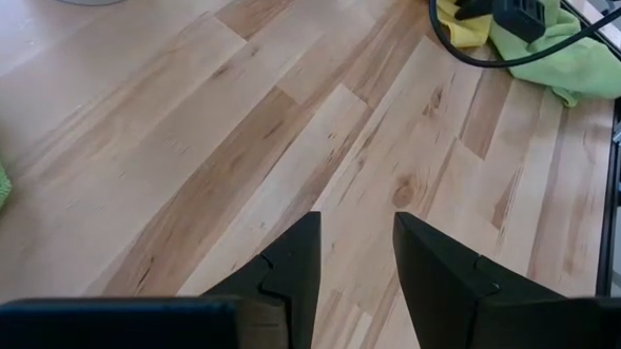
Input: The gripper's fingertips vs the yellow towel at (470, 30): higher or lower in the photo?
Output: In the photo, the gripper's fingertips appear lower than the yellow towel at (470, 30).
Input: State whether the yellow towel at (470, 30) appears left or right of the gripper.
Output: Going by the photo, right.
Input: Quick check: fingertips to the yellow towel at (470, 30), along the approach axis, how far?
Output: Something like 0.360 meters.
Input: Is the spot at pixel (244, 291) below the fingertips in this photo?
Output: Yes.
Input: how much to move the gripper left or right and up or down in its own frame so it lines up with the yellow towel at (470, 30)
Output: Go 0.162 meters right and 0.074 meters up.
